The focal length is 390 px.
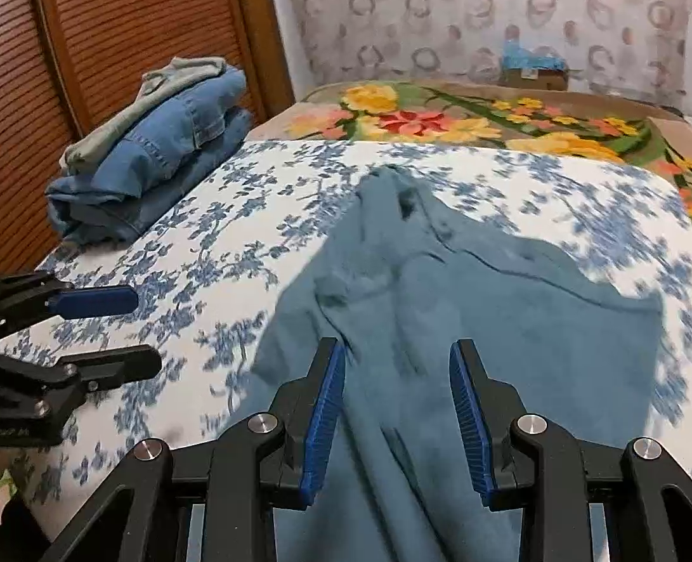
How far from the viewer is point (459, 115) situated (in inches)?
37.80

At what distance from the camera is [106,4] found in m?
0.680

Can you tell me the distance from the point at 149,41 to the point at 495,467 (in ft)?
3.900

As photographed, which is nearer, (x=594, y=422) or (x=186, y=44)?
(x=594, y=422)

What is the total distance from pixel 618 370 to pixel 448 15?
216.5 cm

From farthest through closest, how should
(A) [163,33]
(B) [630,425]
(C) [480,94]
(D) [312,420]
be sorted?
1. (C) [480,94]
2. (A) [163,33]
3. (B) [630,425]
4. (D) [312,420]

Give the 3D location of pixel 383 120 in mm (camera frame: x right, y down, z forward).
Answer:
(92, -422, 986)

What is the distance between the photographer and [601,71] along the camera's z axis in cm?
151.0

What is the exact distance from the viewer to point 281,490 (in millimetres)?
65

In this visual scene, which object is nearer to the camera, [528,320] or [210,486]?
[210,486]

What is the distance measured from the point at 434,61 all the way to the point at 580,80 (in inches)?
32.30

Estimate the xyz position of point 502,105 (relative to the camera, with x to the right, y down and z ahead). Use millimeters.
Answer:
(436, -498, 984)

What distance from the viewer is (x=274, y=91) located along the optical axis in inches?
55.56

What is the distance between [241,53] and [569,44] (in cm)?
158.6

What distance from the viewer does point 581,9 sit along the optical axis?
1363 mm

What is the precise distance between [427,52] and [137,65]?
162.8cm

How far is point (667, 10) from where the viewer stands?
3.620 feet

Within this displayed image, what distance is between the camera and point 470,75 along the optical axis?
1881 mm

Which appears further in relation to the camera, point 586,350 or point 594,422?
point 586,350

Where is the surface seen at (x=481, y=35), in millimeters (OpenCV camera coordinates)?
(680, -1295, 1710)

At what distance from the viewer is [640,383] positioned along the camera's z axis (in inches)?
5.96

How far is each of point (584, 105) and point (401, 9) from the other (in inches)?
54.05

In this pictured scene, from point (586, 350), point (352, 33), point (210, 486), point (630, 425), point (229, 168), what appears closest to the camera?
point (210, 486)
